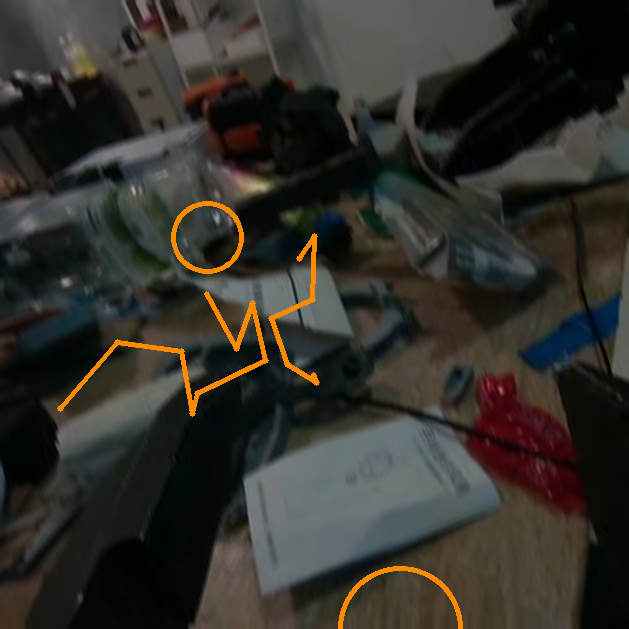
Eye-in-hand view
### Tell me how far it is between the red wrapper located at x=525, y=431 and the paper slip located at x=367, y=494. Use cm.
6.6 cm.

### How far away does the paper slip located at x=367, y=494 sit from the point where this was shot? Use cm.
19.7 cm.

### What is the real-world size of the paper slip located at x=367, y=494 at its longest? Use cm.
8.8 cm.

